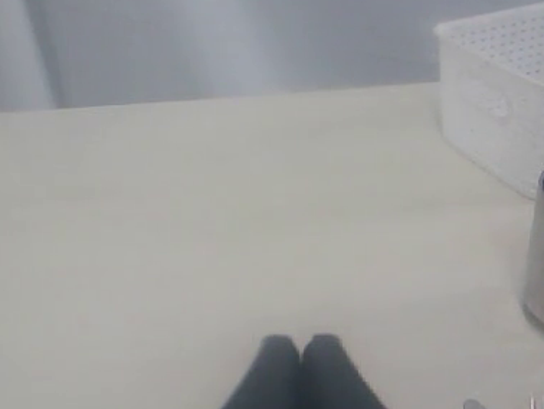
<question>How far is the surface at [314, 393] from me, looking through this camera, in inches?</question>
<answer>3.7</answer>
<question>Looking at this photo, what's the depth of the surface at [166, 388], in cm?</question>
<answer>37.6</answer>
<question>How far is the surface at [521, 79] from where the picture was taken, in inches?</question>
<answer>17.8</answer>
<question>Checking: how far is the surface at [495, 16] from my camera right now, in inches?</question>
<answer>22.3</answer>
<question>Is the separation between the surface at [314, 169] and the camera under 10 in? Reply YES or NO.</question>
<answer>NO</answer>
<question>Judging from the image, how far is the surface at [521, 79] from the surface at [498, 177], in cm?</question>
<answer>9.2</answer>
